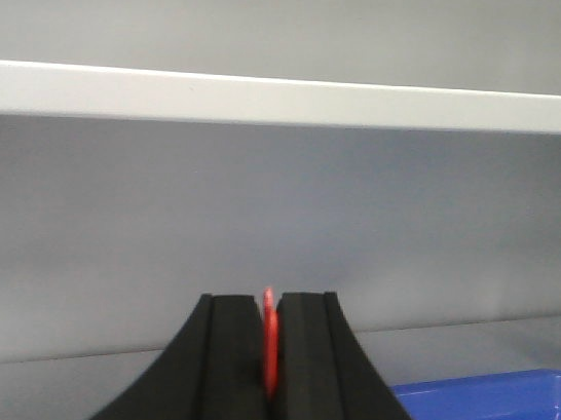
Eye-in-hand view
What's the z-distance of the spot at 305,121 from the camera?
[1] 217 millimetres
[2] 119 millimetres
1
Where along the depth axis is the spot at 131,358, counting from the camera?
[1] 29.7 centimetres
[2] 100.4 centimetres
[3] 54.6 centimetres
3
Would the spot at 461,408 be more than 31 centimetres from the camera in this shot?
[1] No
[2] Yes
2
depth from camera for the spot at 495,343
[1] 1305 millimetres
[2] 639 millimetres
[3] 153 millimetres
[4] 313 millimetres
2
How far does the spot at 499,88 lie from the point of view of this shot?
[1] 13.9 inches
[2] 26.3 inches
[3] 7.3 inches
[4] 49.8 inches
2
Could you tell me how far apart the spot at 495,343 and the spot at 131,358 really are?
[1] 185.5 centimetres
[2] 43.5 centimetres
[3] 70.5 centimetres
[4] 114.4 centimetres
2
